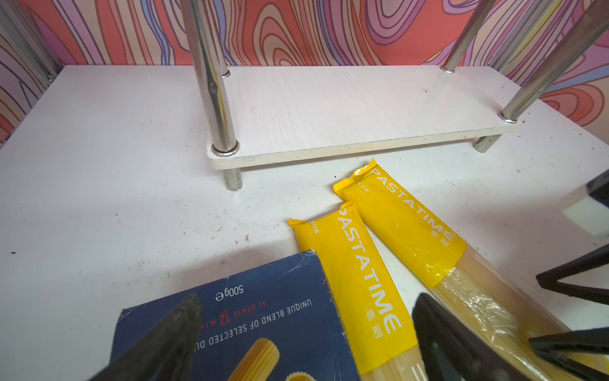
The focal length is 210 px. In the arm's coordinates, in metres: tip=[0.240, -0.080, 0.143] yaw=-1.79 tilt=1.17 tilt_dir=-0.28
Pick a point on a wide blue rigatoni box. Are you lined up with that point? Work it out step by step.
Wide blue rigatoni box: at (271, 335)
Going straight down, the gripper lands at: (292, 333)
Offset right in the image ≈ -0.013 m
Offset up in the image ≈ -0.001 m
Image right, in the arm's axes = (cos(yaw), sin(yaw)) = (cos(-1.79), sin(-1.79)) = (-0.217, -0.976)
Image up, in the arm's axes = (-sin(yaw), cos(yaw)) = (0.976, -0.217)
Move = offset right × image right + offset up × image up = -0.013 × (-0.217, -0.976) + (-0.001) × (0.976, -0.217) = (0.002, 0.013) m
New position = tip + move = (0.240, -0.080) + (0.002, 0.013) = (0.242, -0.067) m
Length of the move = √(0.002² + 0.013²) = 0.013 m
Lined up (within 0.02 m)? 0.013 < 0.02, so yes
